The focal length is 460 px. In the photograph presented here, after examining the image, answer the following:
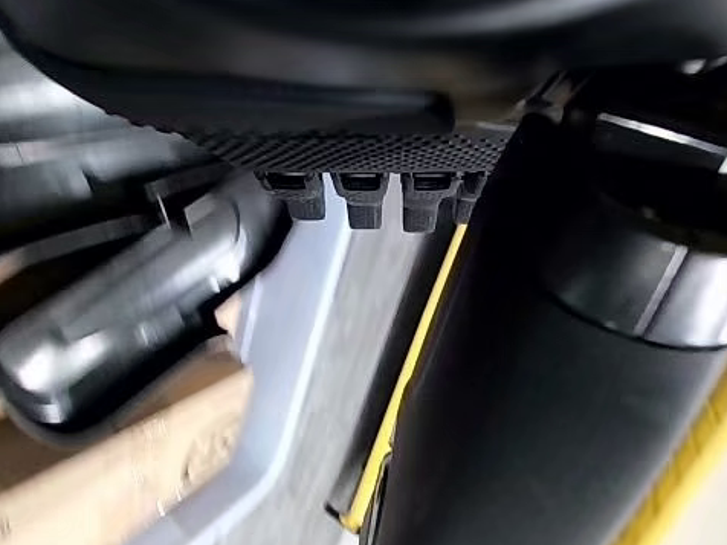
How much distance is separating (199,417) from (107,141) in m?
0.30

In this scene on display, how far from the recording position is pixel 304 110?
0.06 metres

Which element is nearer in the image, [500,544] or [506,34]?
[506,34]

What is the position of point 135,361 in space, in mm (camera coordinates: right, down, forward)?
(-178, 70, 382)

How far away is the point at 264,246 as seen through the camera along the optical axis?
44.2cm

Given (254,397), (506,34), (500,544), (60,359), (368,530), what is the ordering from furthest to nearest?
(254,397), (60,359), (368,530), (500,544), (506,34)

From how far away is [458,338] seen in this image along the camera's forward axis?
6.3cm

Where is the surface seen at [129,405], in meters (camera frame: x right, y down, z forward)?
(-0.180, 0.103, 0.377)

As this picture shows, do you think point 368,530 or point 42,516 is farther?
point 42,516

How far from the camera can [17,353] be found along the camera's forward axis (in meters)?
0.32

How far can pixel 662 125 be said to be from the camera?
0.158ft

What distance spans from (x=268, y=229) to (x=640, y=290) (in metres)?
0.41

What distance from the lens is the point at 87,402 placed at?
0.36 meters

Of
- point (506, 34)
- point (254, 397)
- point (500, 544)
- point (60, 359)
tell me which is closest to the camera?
point (506, 34)

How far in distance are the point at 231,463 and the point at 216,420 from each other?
0.305 feet

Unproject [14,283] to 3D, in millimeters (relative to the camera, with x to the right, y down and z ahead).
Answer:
(-214, 6, 304)

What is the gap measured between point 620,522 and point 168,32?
8.5cm

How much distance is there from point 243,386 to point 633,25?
54.5 centimetres

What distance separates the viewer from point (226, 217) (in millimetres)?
401

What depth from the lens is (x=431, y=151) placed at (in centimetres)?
8.6

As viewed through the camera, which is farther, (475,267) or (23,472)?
(23,472)

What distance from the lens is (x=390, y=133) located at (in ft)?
0.21

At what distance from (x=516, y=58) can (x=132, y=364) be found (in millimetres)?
399
